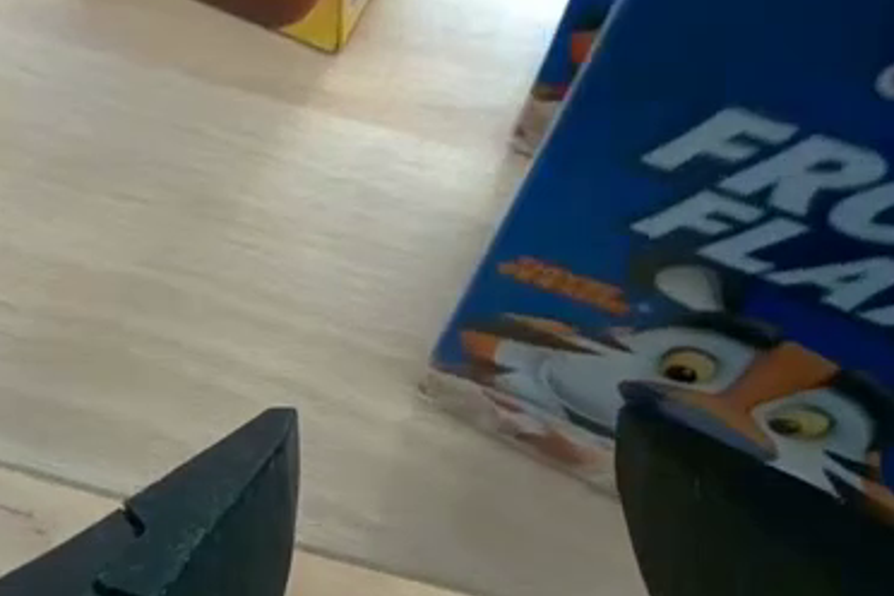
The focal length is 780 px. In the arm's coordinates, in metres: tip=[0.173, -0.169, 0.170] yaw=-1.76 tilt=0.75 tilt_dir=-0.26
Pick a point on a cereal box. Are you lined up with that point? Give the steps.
Cereal box: at (729, 174)
Where the gripper would land if lowered vertically: (436, 482)
Gap right in the picture ≈ 0.016 m
Gap up in the picture ≈ 0.011 m
Picture right, in the arm's axes = (cos(yaw), sin(yaw)) = (cos(-1.76), sin(-1.76)) = (-0.188, -0.982)
Picture up, in the arm's axes = (-sin(yaw), cos(yaw)) = (0.982, -0.188)
Move = gap right · picture right + gap up · picture up = 0.016 · (-0.188, -0.982) + 0.011 · (0.982, -0.188) = (0.008, -0.018) m
Target = tip + move = (0.173, -0.169) + (0.008, -0.018) = (0.181, -0.187) m
Distance to move = √(0.008² + (-0.018)²) = 0.01970 m
Lined up (within 0.02 m)? 0.01970 < 0.02, so yes
